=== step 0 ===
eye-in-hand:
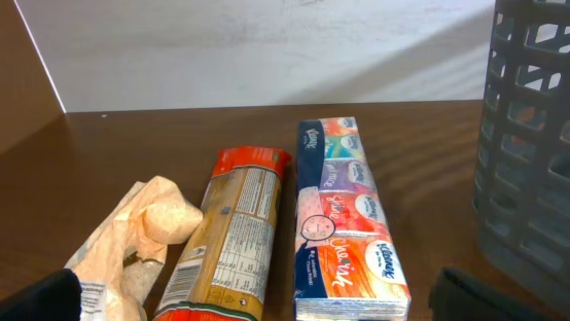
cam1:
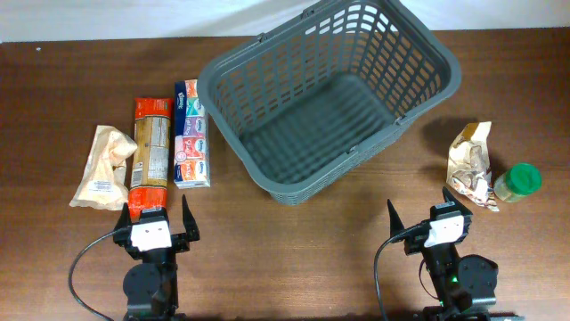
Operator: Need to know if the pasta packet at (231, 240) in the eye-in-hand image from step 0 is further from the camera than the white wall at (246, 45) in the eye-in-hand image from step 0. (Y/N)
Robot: N.
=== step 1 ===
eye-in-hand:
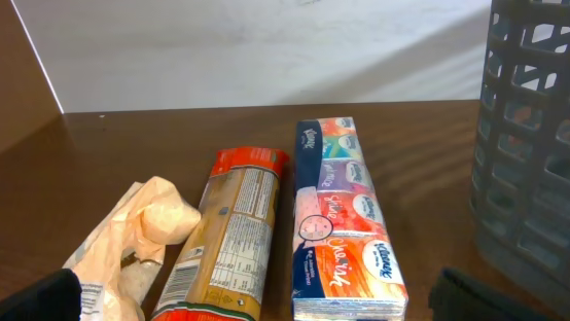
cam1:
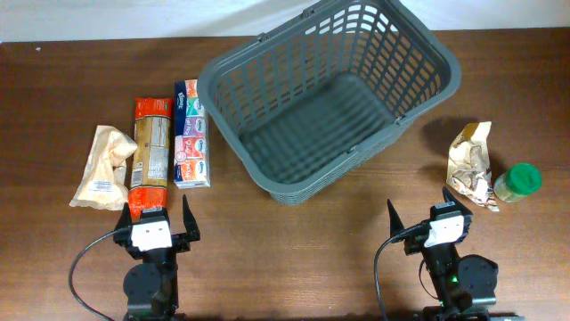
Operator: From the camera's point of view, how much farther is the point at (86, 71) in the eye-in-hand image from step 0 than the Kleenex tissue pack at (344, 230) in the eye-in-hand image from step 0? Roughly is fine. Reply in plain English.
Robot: Approximately 362mm.
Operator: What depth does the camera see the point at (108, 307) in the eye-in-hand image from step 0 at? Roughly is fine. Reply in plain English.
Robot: About 237mm from the camera.
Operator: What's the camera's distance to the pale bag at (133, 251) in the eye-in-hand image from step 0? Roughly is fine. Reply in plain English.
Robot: 301mm or so.
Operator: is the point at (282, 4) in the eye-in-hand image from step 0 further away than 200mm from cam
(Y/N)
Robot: Y.
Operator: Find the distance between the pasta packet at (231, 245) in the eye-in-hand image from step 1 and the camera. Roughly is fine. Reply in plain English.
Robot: The camera is 282mm from the pasta packet at (231, 245) in the eye-in-hand image from step 1.
